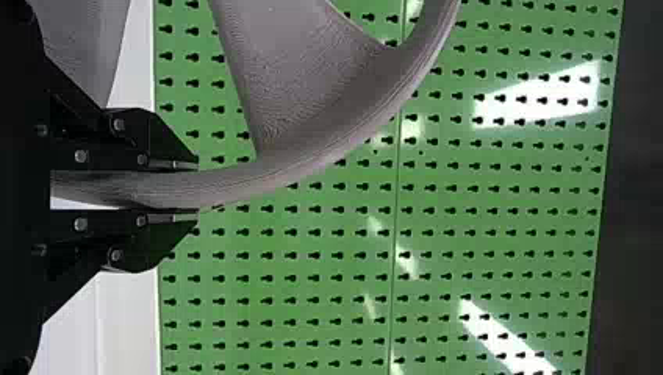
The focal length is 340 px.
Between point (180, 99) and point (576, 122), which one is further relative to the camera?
point (576, 122)

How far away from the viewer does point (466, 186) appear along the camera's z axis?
2.452 ft

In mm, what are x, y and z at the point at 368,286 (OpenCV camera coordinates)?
(77, 212, 744)

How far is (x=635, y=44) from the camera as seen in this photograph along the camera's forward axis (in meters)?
1.189

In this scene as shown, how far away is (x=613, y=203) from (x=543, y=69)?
0.844m

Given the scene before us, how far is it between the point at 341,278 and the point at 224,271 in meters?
0.250

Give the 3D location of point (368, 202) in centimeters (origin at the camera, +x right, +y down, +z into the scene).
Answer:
(7.5, 2.5, 72.6)

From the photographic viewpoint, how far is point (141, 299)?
0.628 meters

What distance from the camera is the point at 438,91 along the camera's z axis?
720mm

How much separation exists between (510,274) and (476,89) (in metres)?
0.431

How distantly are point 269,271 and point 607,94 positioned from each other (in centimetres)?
85.9

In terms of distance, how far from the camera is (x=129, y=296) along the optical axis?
58.2 cm

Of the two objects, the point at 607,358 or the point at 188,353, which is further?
the point at 607,358

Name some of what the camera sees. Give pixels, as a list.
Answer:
- wheel (313,164)

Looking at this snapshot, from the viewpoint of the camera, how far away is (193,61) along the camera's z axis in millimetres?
664

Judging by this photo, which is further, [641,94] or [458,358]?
[641,94]

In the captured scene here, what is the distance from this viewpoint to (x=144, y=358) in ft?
2.120

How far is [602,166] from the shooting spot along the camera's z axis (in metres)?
0.780
